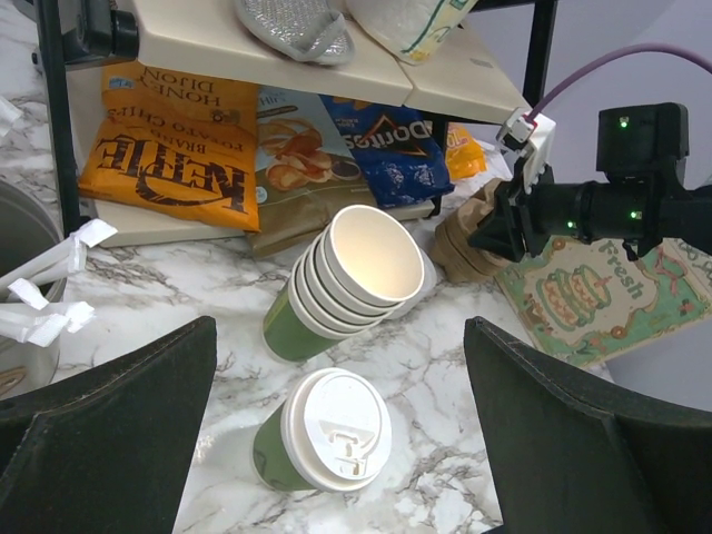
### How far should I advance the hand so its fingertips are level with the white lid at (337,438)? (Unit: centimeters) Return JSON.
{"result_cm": 2.6}

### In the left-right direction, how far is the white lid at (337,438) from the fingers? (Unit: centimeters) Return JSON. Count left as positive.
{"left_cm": 0.9}

